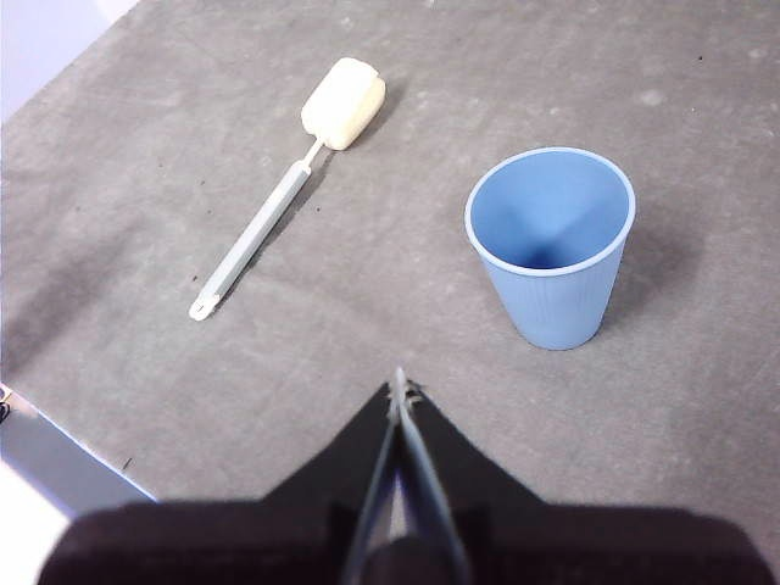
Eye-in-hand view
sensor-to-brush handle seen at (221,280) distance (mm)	455
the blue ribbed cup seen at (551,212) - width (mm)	79
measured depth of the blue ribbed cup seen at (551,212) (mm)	321
